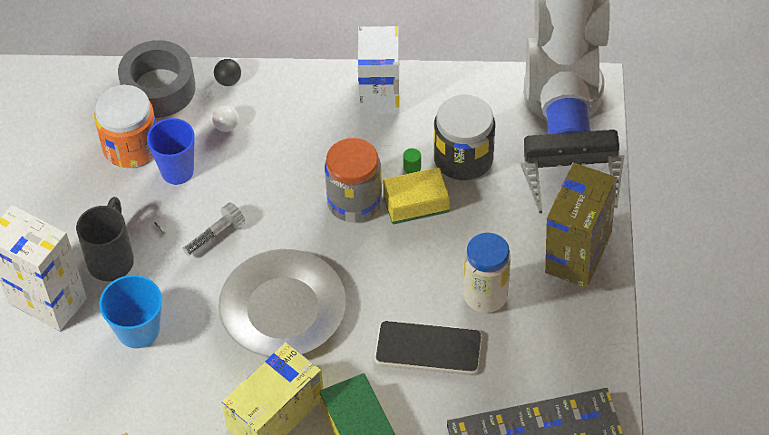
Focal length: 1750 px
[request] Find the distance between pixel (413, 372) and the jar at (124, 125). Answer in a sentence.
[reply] In the real scene, pixel (413, 372) and the jar at (124, 125) are separated by 55 cm, point to point.
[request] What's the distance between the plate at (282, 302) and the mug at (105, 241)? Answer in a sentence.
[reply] As the crow flies, the plate at (282, 302) to the mug at (105, 241) is 28 cm.
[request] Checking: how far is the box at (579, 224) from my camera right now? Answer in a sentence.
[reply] The box at (579, 224) appears at a camera distance of 233 cm.
